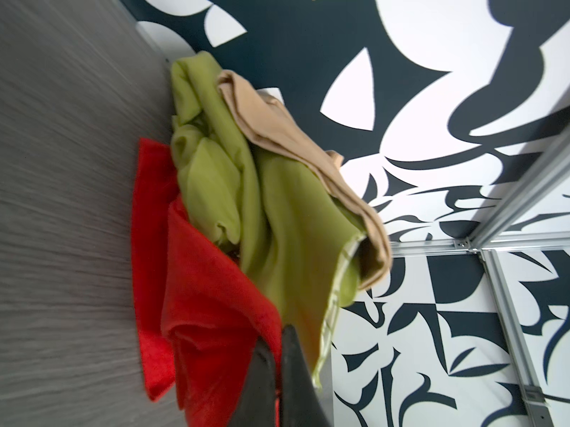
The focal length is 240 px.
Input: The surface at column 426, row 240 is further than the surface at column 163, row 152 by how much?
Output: Around 57.0 cm
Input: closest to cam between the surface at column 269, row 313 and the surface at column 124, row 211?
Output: The surface at column 269, row 313
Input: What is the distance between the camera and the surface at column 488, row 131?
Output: Around 34.0 cm
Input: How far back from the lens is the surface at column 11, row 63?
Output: Around 10.5 cm
